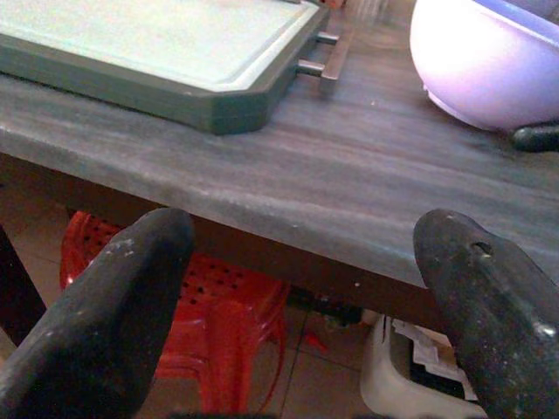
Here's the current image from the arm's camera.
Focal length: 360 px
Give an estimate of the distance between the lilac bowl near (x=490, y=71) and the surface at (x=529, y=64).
1.9 cm
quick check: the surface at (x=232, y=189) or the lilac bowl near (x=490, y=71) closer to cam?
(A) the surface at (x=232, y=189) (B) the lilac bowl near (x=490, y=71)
A
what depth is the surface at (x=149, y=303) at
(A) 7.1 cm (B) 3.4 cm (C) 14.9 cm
A
